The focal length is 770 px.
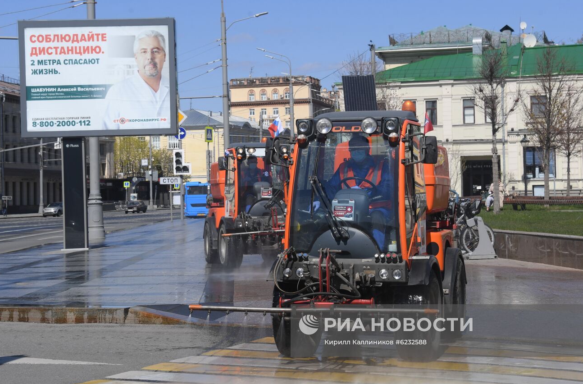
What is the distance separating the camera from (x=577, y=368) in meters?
6.82

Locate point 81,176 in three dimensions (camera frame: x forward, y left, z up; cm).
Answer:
(2098, 573, 42)

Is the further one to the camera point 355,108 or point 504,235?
point 504,235

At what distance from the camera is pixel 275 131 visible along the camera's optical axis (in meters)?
16.9

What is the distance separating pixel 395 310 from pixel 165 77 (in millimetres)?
16356

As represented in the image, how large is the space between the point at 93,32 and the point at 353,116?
49.5 ft

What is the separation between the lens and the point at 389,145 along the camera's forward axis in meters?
7.40

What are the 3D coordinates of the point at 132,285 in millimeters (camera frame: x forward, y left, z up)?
(13308, 2751, -1619)

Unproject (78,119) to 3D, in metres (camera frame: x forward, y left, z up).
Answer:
(21.07, 5.84, 1.99)

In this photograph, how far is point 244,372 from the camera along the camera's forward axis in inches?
269

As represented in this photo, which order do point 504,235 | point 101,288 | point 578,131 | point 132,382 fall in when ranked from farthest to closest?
1. point 578,131
2. point 504,235
3. point 101,288
4. point 132,382

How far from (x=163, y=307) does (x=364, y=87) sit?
4.12m

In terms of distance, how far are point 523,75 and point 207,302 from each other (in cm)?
4804

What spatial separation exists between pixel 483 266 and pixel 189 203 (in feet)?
134

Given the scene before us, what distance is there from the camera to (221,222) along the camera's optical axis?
17.0 metres

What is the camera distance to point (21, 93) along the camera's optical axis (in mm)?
20726

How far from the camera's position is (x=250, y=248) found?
649 inches

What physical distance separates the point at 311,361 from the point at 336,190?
64.8 inches

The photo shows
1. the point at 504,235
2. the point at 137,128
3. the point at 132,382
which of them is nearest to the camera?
the point at 132,382

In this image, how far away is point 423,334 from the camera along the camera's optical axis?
685cm

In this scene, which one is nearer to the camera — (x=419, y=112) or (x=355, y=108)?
(x=355, y=108)

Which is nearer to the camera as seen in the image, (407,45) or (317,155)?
(317,155)

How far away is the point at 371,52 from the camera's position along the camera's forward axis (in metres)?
36.2
